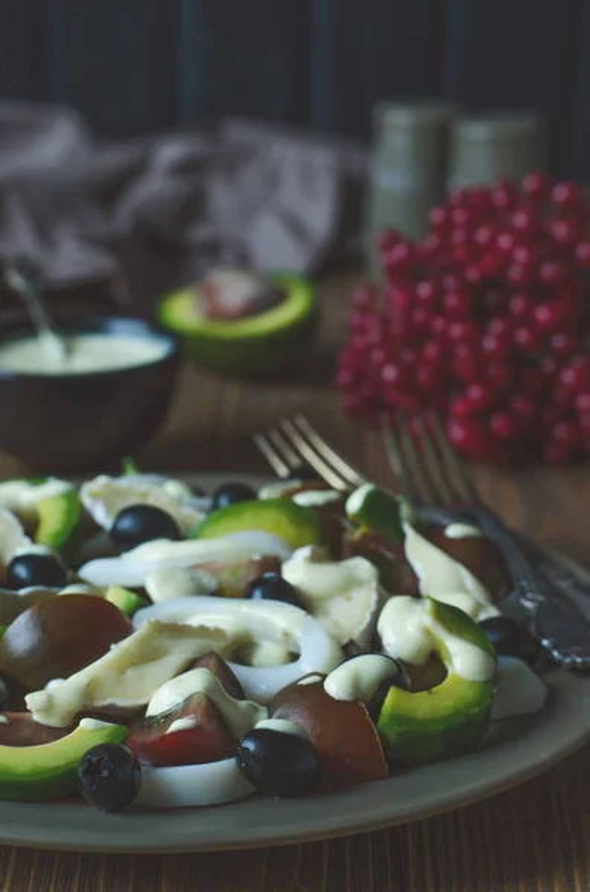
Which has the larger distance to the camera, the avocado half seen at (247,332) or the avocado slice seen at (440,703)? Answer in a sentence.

The avocado half is further away.

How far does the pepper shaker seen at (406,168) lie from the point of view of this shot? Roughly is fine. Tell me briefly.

Close to 119 cm.

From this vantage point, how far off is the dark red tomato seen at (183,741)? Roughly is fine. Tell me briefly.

Depth: 54 cm.

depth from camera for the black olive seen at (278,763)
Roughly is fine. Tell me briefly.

Roughly 52 cm.

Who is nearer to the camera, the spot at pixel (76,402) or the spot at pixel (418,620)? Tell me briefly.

The spot at pixel (418,620), it seems.

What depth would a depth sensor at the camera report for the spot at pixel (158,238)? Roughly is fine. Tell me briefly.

125 cm, roughly.

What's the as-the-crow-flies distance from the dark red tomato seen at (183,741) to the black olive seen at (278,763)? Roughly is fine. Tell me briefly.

Straight line: 3 cm.

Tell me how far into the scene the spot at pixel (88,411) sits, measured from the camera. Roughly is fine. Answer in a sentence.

I'd say 82 cm.

